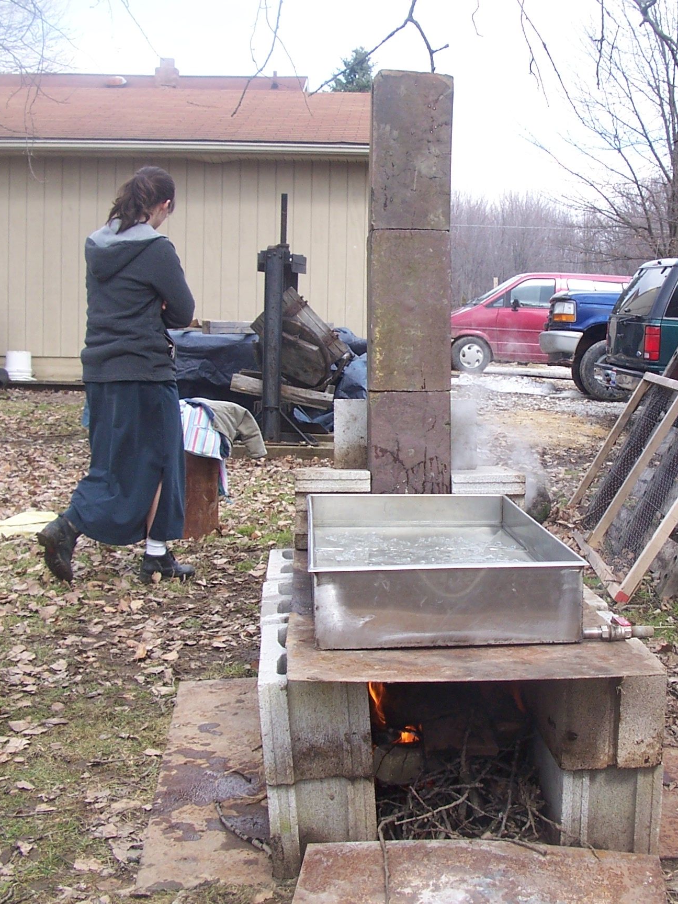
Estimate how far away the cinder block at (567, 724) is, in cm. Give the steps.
Endpoints: (525, 698), (620, 698)
True size ≈ 25.9 cm
Size in the image = 620 − 525 = 95 px
Focal length ≈ 990 px
Distance from the camera = focal length × true size ÷ size in the image = 990 × 25.9 ÷ 95 = 269.9 cm
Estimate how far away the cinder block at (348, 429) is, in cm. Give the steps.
Endpoints: (350, 399), (350, 468)
True size ≈ 29.8 cm
Size in the image = 468 − 399 = 69 px
Distance from the camera = focal length × true size ÷ size in the image = 990 × 29.8 ÷ 69 = 427.6 cm
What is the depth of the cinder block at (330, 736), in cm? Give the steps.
Endpoints: (330, 682), (330, 777)
True size ≈ 25.5 cm
Size in the image = 777 − 682 = 95 px
Distance from the camera = focal length × true size ÷ size in the image = 990 × 25.5 ÷ 95 = 265.7 cm
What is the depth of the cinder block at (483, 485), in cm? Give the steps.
Endpoints: (451, 474), (525, 490)
True size ≈ 30.2 cm
Size in the image = √((525 − 451)² + (490 − 474)²) = 76 px
Distance from the camera = focal length × true size ÷ size in the image = 990 × 30.2 ÷ 76 = 393.4 cm
